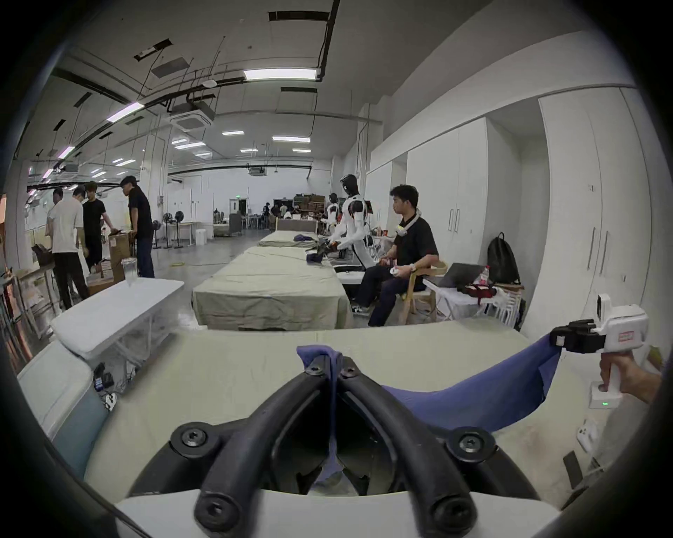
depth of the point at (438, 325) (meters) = 1.02
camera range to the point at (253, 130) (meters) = 5.73
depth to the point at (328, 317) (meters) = 1.37
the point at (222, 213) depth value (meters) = 6.64
